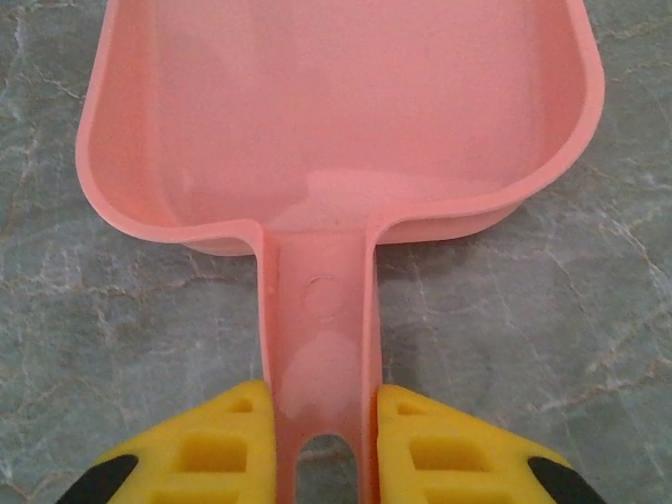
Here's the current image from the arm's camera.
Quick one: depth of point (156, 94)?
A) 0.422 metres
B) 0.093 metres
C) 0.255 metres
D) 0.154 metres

D)

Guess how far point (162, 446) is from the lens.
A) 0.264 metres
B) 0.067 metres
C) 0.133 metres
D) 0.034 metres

B)

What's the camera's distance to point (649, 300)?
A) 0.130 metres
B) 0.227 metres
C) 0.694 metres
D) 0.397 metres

A)

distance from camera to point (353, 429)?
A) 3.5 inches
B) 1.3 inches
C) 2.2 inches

A)

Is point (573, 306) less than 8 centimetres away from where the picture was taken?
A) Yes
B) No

B)

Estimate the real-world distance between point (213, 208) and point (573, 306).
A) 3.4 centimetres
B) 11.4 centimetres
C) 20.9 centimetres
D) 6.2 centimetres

B)

